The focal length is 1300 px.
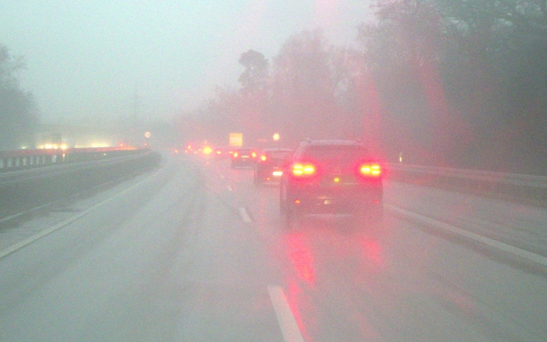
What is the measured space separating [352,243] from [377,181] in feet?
3.92

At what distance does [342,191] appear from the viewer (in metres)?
23.4

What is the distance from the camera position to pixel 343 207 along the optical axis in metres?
23.5

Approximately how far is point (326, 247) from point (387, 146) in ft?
6.93

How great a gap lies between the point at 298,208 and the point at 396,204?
177 centimetres

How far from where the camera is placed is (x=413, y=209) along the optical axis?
23.3 m

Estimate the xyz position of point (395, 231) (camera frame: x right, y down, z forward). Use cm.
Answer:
(219, 108, 2336)

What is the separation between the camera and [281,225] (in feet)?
77.1

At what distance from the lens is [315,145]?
23460 millimetres

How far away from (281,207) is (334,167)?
118 centimetres

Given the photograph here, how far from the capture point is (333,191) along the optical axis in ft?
76.9

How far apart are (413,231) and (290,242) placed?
2.22 metres

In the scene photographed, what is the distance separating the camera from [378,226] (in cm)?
2348

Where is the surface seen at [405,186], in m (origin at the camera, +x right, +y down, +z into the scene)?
(2.37, 0.27, 23.47)

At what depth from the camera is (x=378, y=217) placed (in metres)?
23.4

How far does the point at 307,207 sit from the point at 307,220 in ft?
0.78

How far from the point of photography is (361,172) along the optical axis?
23.5 meters

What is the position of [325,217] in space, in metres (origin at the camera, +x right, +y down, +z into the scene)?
(0.93, 0.83, 23.34)
